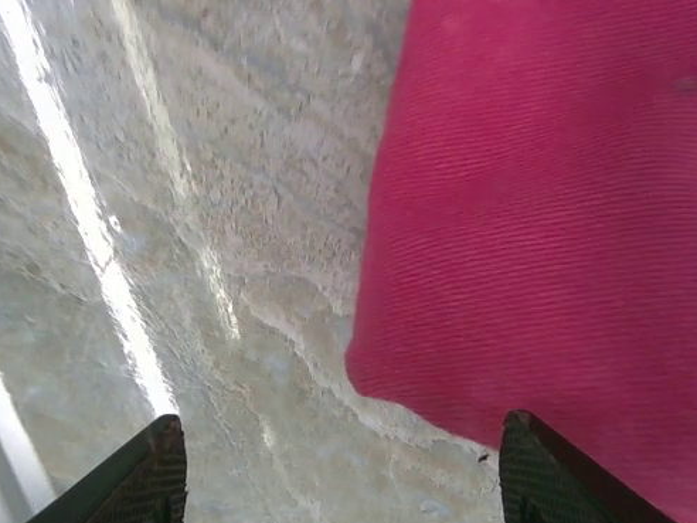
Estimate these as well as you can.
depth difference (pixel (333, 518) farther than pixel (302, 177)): 0.029 metres
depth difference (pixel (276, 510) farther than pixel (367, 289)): 0.064 metres
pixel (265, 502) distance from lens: 0.195 metres
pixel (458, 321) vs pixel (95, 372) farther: pixel (95, 372)
